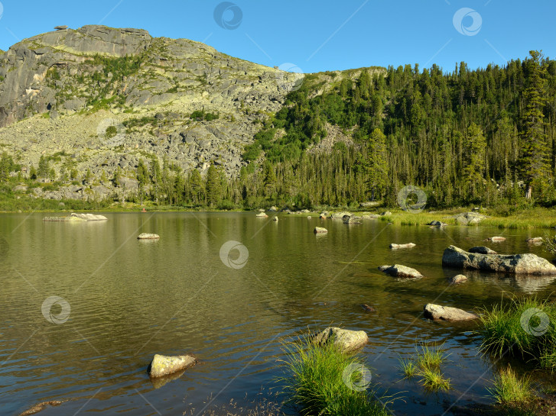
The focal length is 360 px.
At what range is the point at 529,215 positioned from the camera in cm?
6271

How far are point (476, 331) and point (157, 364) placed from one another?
11843 millimetres

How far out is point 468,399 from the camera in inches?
375

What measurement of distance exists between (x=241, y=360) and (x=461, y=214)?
70.7 m

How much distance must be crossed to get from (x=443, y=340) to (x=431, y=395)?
4666 millimetres

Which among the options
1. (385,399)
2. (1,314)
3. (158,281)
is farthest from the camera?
(158,281)

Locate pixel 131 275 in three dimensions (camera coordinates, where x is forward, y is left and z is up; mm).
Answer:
(28357, 11578, -5353)

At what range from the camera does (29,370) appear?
12048 mm

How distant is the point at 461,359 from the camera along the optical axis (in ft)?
39.8

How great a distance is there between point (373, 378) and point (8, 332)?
51.2 ft

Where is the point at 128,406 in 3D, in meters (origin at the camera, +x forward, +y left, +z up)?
(9.56, 3.99, -5.32)

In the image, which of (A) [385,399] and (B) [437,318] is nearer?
(A) [385,399]

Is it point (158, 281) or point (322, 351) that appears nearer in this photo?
point (322, 351)

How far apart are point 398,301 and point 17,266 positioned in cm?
3243

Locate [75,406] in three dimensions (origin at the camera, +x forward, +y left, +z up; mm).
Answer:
(9653, 5470, -5373)

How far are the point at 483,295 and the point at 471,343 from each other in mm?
8239

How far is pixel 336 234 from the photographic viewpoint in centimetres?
5691

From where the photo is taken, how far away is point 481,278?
985 inches

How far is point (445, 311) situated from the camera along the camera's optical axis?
1660 centimetres

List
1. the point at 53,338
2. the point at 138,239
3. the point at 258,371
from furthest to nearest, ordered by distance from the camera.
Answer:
the point at 138,239 > the point at 53,338 > the point at 258,371

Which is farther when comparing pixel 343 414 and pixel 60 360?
pixel 60 360

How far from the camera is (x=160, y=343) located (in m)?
14.4

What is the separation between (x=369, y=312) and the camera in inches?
709
